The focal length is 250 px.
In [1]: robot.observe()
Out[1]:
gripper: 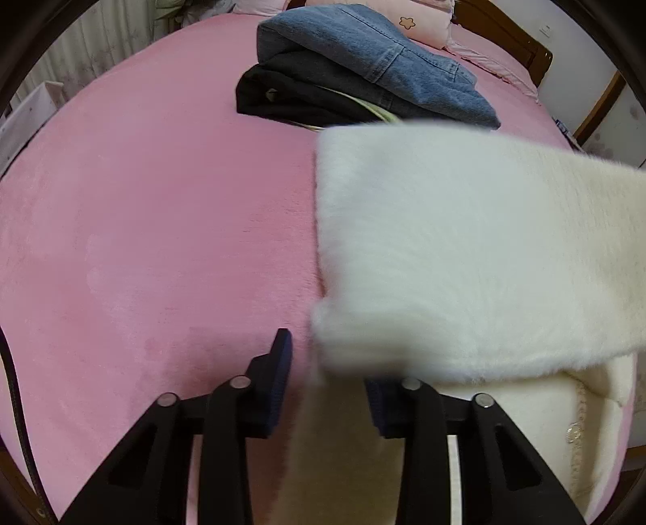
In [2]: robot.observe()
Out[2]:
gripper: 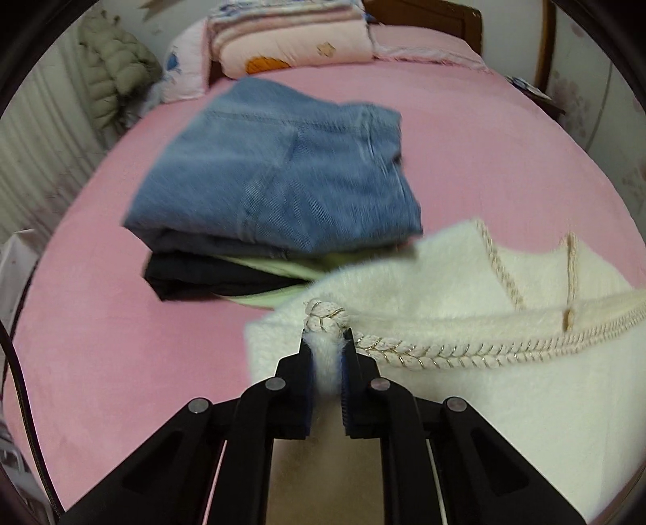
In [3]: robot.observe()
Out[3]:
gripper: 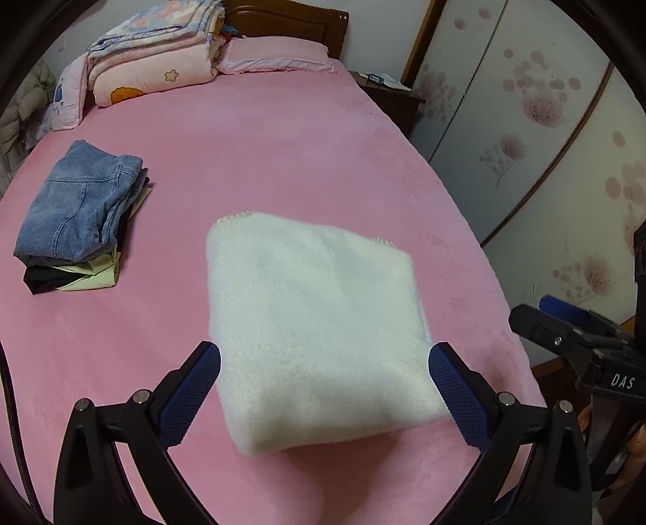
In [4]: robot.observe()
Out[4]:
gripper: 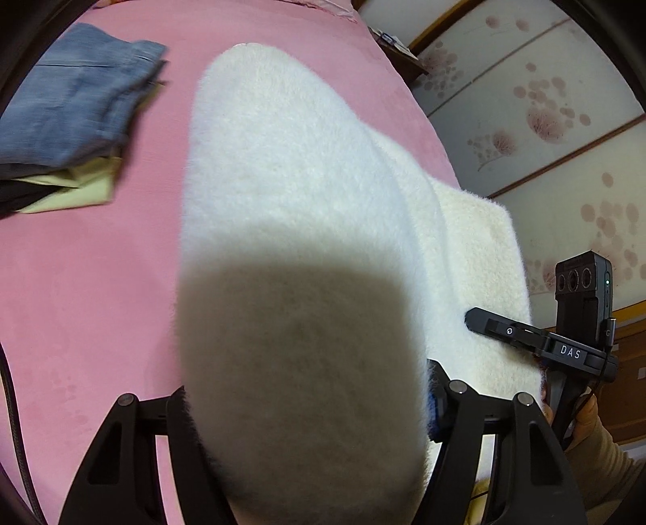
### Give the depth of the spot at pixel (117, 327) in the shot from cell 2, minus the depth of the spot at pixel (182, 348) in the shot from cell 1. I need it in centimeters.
10.1

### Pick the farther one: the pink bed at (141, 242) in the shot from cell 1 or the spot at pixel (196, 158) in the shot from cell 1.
spot at pixel (196, 158) in the shot from cell 1

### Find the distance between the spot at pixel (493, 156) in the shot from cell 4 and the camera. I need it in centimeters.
95.5

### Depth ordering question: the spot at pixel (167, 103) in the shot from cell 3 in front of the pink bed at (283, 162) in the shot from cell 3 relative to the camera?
No

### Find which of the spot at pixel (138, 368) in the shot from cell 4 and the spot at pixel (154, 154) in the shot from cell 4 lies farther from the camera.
spot at pixel (154, 154) in the shot from cell 4

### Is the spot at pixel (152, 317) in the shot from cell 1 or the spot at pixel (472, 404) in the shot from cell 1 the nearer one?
spot at pixel (472, 404) in the shot from cell 1

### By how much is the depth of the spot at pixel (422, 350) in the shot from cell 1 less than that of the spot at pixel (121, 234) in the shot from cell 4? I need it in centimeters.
9.9

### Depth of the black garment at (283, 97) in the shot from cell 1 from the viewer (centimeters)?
20.5

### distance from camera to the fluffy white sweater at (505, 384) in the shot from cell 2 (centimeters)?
13.1

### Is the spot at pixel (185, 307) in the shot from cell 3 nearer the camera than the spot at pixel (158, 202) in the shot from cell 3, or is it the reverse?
spot at pixel (185, 307) in the shot from cell 3

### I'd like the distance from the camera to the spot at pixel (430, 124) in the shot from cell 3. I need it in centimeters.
139.8

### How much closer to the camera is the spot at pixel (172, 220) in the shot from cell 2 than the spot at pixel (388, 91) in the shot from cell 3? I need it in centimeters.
102.7

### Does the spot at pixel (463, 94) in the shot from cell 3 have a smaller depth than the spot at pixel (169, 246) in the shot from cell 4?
No

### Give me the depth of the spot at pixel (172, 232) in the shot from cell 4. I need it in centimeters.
24.3

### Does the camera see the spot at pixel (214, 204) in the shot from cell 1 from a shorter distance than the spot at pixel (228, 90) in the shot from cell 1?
Yes

